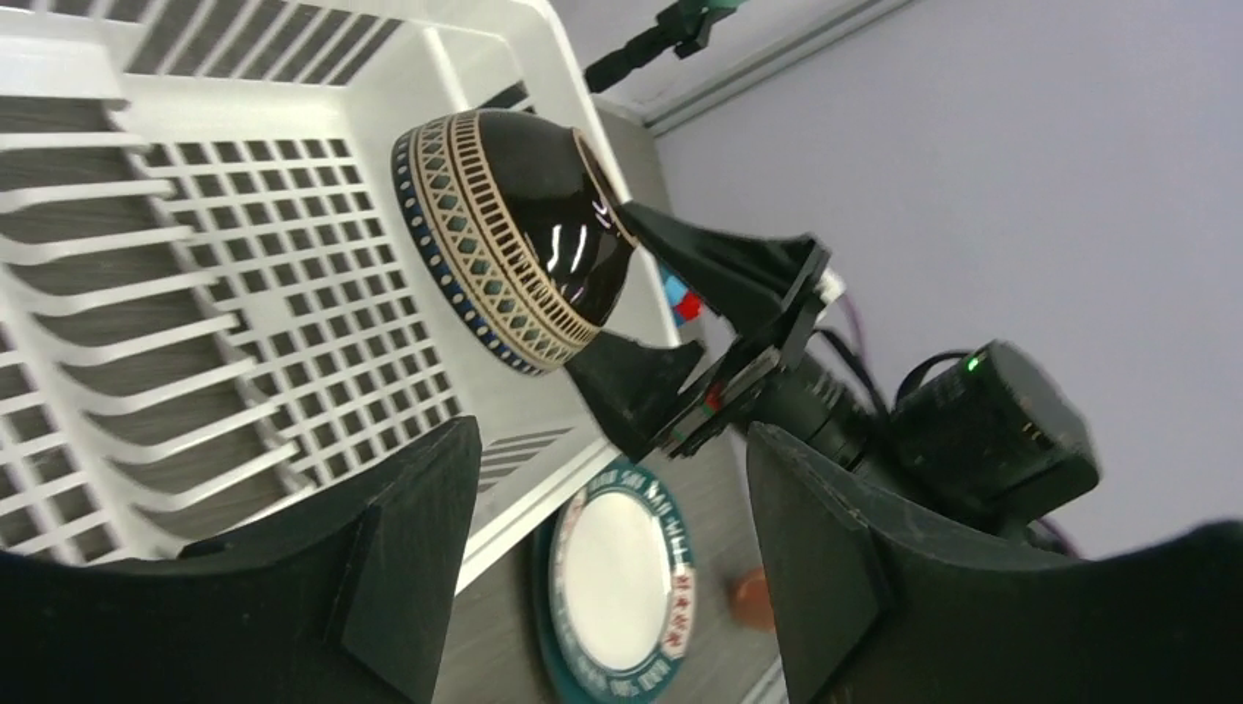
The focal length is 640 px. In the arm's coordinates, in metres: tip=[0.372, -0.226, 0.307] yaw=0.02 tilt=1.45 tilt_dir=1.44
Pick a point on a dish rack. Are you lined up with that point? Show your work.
Dish rack: pixel (239, 348)
Where the gripper would land, going straight down: (160, 565)
Error right in the picture ≈ 0.002 m
Error up in the picture ≈ 0.119 m
Picture right, in the arm's axes = (cos(yaw), sin(yaw)) = (cos(0.02), sin(0.02)) = (1.000, 0.020)
Picture up, in the arm's axes = (-sin(yaw), cos(yaw)) = (-0.020, 1.000)
Move = error right × picture right + error up × picture up = 0.002 × (1.000, 0.020) + 0.119 × (-0.020, 1.000) = (0.000, 0.119) m
New position = tip + move = (0.372, -0.226) + (0.000, 0.119) = (0.372, -0.107) m
Length of the move = √(0.000² + 0.119²) = 0.119 m
Lined up (within 0.02 m)? 0.119 ≥ 0.02, so no
